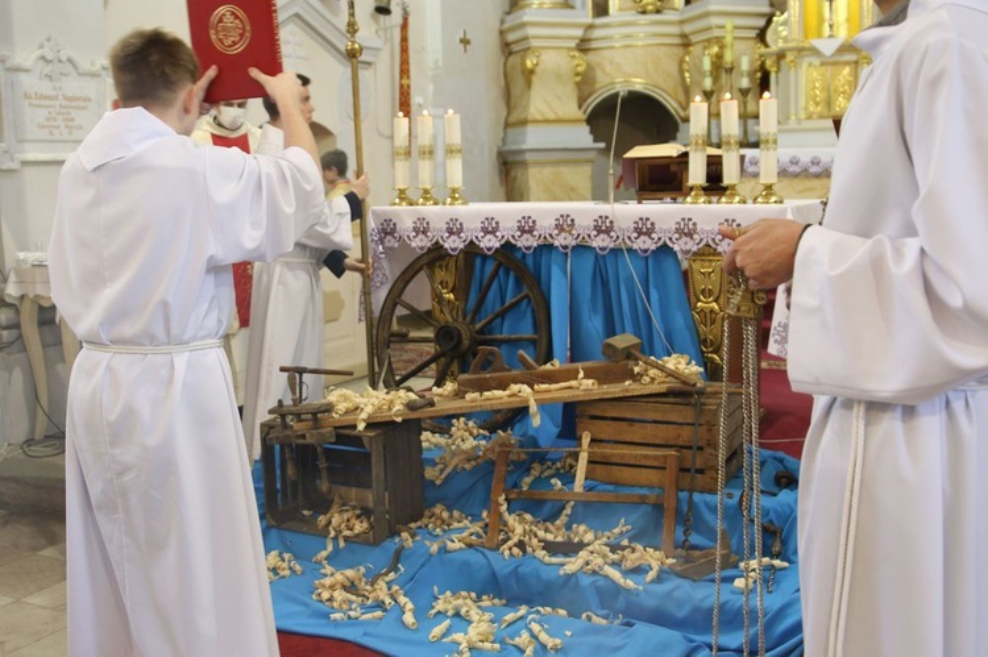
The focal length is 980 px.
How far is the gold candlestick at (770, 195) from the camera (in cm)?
443.4
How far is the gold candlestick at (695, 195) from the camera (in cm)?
453.5
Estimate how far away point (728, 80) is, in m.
8.633
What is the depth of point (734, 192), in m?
4.430
